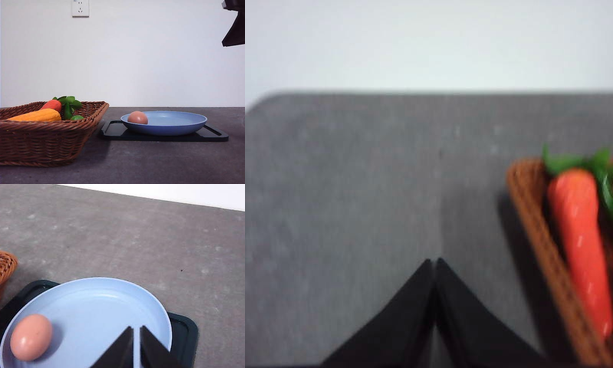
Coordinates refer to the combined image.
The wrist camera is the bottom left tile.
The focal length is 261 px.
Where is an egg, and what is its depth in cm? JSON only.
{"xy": [31, 336], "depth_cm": 28.9}
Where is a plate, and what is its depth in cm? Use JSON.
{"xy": [96, 318], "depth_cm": 35.9}
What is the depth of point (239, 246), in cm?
52.8
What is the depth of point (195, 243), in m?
0.535
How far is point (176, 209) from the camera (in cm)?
65.7
